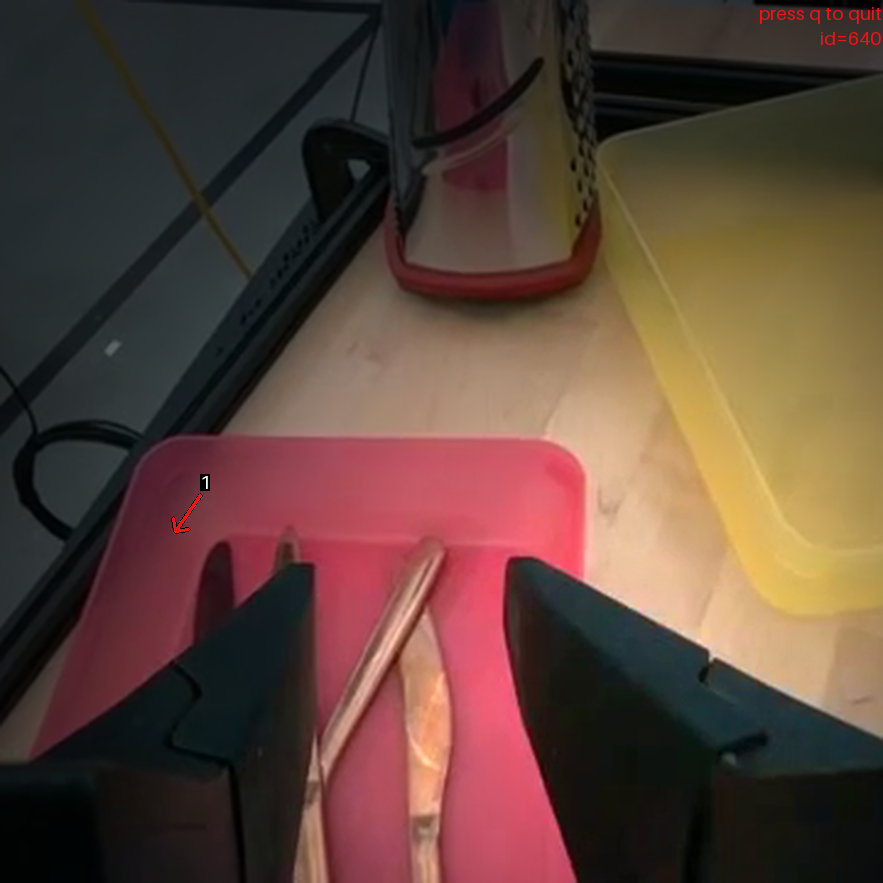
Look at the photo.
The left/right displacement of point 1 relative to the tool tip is 84mm to the left.
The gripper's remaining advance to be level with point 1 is 243mm.
